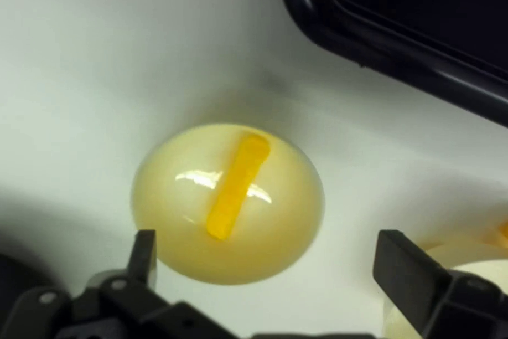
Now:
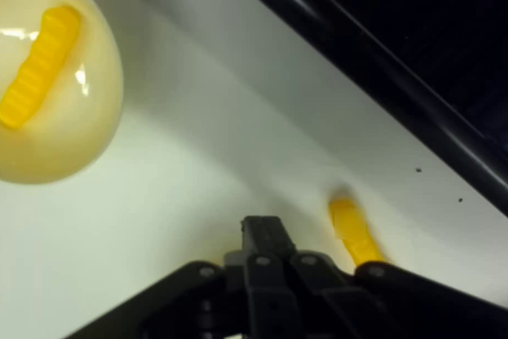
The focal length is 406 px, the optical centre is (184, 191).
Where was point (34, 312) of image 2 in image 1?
out of view
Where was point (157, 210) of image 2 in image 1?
[334, 261]
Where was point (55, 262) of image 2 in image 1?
[248, 316]
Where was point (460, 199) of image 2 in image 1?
out of view
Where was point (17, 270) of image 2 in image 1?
hidden
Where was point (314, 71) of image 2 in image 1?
[474, 123]
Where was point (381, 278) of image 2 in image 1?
on the gripper
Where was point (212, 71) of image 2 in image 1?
[374, 145]
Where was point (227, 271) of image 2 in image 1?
on the gripper
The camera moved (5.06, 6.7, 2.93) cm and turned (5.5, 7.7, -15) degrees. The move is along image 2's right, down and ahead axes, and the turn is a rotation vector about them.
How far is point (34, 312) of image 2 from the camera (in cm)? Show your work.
Same point in image 1: out of view, so can't triangulate
Depth ~ 23.2 cm
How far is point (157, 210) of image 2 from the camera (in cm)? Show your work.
Same point in image 1: (334, 261)
Lens distortion: small
Without the rotation = (334, 261) rotated by (-5.5, -7.7, 15) degrees = (250, 328)
Disparity in y = 328 - 210 = 118 px
Pixels from centre = 328 - 191 = 137 px
Depth = (focal length * move down - pixels from centre * move ahead) / disparity = (406 * 6.7 - 137 * 2.93) / 118 = (2720.2 - 401.41) / 118 = 2318.79 / 118 = 19.7 cm
